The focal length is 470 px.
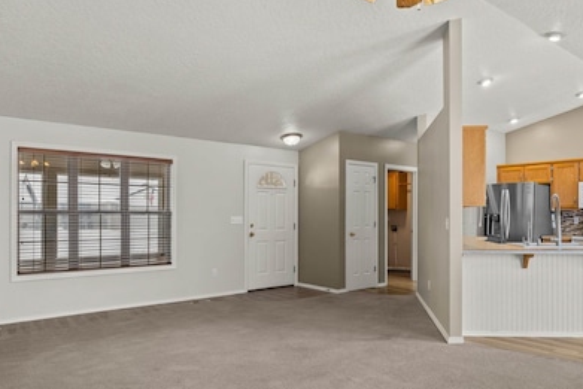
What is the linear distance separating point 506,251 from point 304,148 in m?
4.11

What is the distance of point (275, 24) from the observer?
12.8 ft

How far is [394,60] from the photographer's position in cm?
475

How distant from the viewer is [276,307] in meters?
5.84

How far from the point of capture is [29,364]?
151 inches

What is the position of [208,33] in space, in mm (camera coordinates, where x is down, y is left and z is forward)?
(-1300, 656, 3965)

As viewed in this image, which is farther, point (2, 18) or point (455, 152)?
point (455, 152)

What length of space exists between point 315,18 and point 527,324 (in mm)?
3362

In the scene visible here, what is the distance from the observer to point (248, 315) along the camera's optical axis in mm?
5469

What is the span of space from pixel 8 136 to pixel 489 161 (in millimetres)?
6978

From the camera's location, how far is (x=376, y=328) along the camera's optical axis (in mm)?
4667

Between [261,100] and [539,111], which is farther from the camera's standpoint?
[539,111]

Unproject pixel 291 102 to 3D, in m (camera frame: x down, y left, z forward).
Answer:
(-1.08, -0.02, 5.59)

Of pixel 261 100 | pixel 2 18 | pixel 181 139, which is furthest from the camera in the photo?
pixel 181 139

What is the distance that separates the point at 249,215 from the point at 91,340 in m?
3.10

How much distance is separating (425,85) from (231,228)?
3392 millimetres

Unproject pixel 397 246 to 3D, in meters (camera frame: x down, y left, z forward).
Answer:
(1.07, -2.19, 9.35)

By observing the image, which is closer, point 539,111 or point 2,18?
point 2,18

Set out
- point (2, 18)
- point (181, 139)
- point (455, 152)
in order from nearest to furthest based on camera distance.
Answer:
point (2, 18), point (455, 152), point (181, 139)

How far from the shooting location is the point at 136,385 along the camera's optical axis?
10.8 feet

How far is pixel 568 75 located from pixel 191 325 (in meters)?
5.27

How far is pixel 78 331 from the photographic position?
4854 mm

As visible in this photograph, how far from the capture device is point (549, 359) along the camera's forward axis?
3.46m
